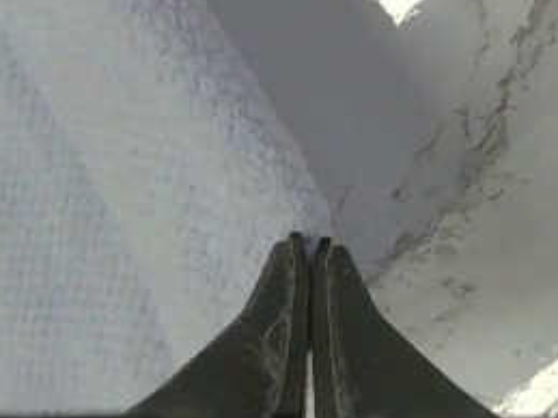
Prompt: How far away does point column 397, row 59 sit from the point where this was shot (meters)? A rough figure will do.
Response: 0.20

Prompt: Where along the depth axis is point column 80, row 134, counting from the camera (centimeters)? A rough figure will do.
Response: 23

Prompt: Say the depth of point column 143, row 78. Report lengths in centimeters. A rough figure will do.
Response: 19

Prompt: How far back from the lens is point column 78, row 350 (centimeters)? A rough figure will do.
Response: 25

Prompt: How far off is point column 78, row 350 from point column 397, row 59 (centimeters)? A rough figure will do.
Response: 13

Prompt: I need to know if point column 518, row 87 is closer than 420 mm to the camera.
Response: yes

